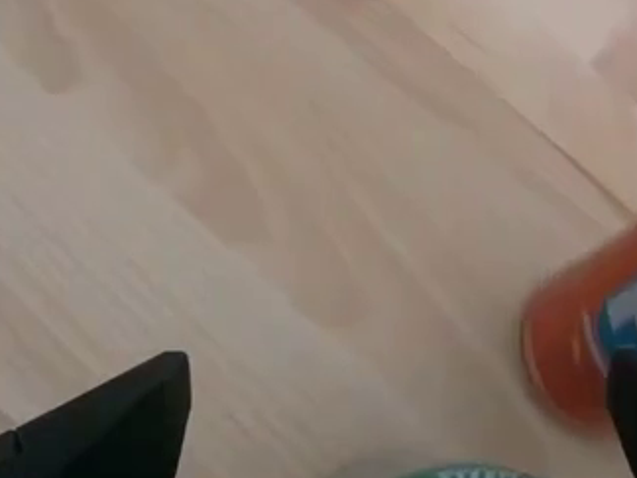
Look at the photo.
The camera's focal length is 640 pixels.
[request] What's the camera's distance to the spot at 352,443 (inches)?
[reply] 8.5 inches
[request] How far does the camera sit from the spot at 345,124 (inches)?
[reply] 9.9 inches
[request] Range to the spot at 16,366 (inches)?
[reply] 8.7 inches
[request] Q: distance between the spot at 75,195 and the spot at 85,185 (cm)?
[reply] 0.5 centimeters
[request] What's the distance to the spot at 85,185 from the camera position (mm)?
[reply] 239 millimeters
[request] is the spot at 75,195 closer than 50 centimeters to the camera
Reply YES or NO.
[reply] YES
